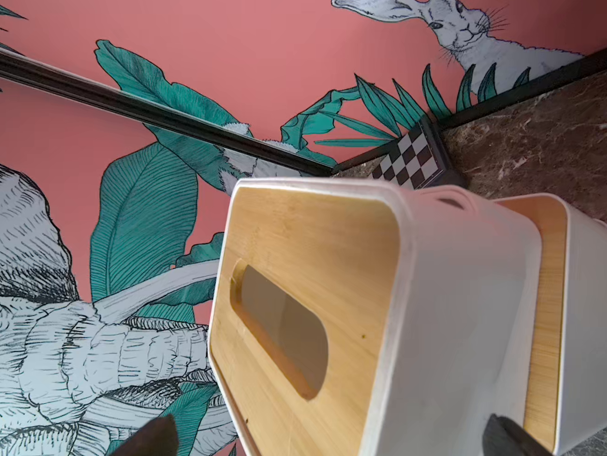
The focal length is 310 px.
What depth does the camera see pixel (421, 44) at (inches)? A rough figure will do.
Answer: 17 in
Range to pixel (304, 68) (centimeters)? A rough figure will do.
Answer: 53 cm
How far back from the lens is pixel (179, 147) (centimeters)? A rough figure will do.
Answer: 76 cm
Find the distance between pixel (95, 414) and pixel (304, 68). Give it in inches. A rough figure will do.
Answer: 29 in
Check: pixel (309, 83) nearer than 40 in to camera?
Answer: yes
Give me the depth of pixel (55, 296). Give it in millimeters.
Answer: 629 mm
